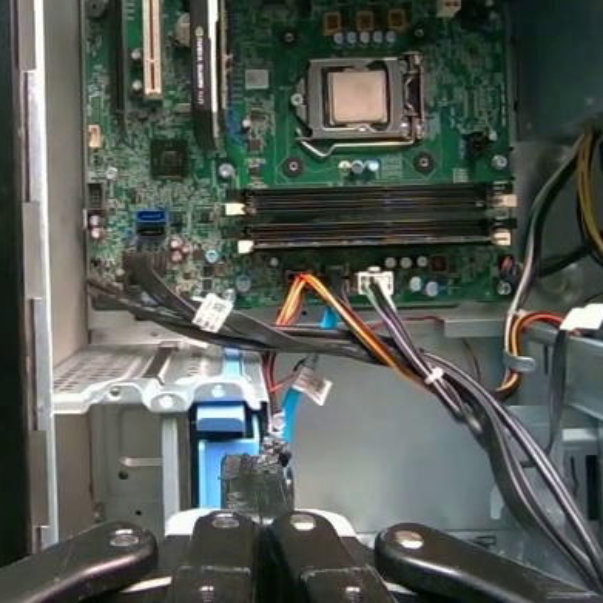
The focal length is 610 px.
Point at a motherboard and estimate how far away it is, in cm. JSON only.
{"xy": [298, 97], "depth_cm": 35.1}
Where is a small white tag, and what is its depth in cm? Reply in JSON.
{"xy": [212, 313], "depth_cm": 28.2}
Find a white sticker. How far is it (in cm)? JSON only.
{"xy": [582, 318], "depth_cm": 28.1}
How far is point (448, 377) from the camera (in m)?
0.298
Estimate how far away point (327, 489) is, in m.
0.370
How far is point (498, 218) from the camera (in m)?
0.341
